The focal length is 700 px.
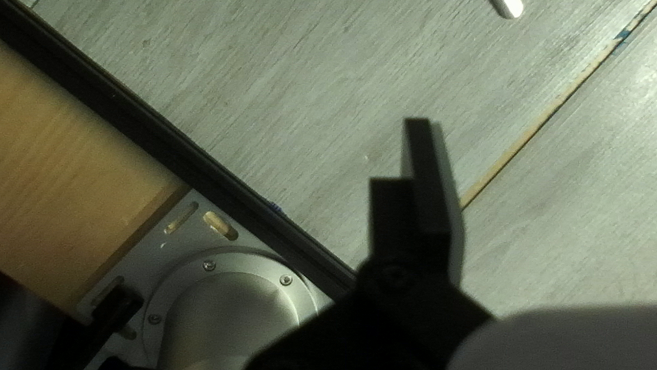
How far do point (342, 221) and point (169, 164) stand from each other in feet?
0.425

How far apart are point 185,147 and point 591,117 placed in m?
0.293

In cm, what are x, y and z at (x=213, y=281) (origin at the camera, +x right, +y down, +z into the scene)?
(-7.7, 6.5, 48.1)

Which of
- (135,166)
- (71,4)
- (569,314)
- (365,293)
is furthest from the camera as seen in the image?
(135,166)

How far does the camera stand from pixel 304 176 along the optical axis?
1.632 feet

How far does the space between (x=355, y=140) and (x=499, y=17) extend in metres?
0.131

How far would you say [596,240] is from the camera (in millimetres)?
541

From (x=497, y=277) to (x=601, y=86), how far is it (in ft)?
0.538

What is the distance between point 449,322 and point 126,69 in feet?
1.321

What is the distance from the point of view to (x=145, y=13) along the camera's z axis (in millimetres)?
449

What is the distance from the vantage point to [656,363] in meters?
0.074

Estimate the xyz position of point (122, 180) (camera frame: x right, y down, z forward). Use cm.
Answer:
(-14.1, -0.3, 48.5)

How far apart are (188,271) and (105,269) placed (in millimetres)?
58

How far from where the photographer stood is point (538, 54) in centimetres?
48.7

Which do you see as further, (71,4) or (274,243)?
(274,243)

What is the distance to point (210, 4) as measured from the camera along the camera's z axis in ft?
1.481

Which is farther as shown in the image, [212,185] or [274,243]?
[274,243]

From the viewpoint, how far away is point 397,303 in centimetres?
10.1

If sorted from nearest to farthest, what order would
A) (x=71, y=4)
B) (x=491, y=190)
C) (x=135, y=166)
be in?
1. (x=71, y=4)
2. (x=135, y=166)
3. (x=491, y=190)

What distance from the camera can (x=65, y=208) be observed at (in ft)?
1.600

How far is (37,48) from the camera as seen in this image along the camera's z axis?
0.434m

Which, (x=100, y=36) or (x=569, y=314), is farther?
(x=100, y=36)

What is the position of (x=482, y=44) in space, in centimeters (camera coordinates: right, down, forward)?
(10.7, -9.8, 48.0)
